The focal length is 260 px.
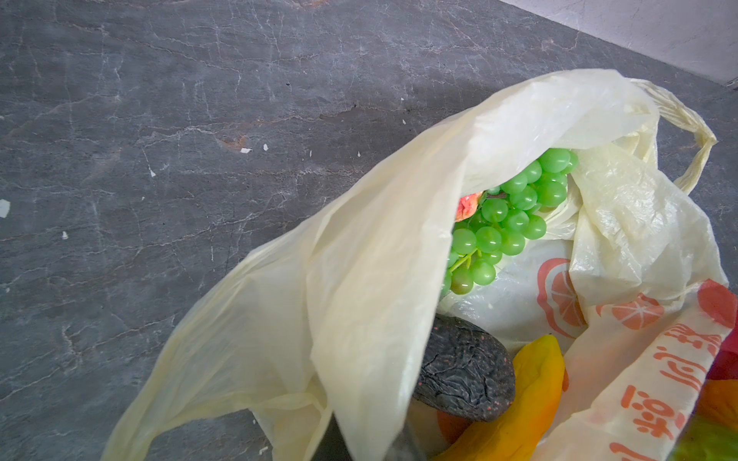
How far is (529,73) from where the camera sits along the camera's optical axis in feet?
1.038

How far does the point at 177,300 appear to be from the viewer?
15.4cm

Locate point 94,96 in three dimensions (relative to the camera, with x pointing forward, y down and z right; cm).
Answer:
(17.6, -7.8, -18.7)

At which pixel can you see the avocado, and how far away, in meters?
(467,379), 0.134 meters

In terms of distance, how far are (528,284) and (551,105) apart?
0.494ft

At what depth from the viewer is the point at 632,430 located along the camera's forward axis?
12.8 cm

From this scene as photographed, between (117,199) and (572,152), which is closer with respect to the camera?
(117,199)

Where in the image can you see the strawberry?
[467,205]

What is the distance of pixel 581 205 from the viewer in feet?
0.738

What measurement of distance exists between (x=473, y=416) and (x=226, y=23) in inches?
12.60

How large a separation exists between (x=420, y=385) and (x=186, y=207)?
176 millimetres

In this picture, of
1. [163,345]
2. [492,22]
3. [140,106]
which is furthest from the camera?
[492,22]

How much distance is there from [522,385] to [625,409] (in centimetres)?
4.8

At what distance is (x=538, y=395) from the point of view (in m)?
0.164

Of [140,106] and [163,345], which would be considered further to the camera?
[140,106]

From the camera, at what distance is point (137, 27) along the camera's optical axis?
0.199 metres

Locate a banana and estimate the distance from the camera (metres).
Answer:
(531, 399), 0.162 metres

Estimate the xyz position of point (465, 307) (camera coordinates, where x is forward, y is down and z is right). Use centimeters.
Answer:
(20.1, 6.4, 7.5)

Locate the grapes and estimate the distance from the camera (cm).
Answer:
(508, 223), 19.5 cm

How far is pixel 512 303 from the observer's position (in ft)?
0.699

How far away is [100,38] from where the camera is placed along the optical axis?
18.9 centimetres
